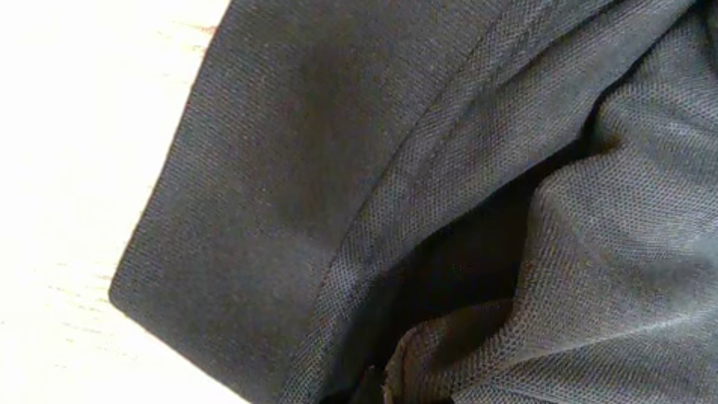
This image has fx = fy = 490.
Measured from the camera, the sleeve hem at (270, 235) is 127 mm away.
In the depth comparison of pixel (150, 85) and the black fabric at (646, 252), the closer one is the black fabric at (646, 252).
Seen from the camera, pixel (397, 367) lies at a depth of 105 mm.
